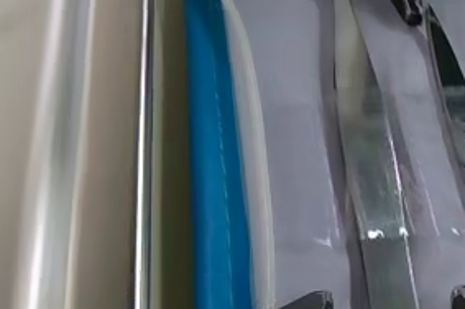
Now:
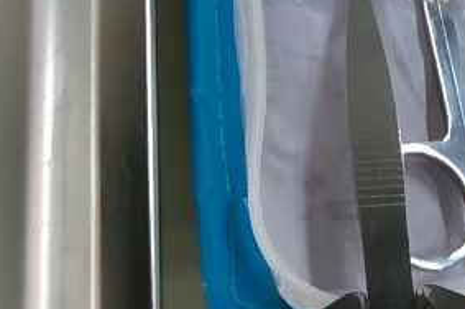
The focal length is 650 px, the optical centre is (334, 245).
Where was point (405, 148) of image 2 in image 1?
out of view
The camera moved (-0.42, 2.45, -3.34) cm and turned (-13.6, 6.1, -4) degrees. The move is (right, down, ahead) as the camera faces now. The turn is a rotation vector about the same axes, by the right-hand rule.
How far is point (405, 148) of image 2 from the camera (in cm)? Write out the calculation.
Match in image 1: out of view, so can't triangulate
Depth by eye ≈ 13.3 cm
